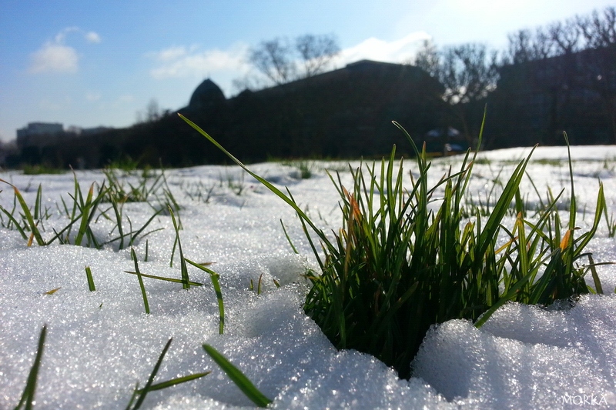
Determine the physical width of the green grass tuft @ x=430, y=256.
I'd say 14.6 cm.

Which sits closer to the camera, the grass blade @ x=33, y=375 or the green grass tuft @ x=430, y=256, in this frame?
the grass blade

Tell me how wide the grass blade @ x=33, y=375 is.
Around 0.4 cm across.

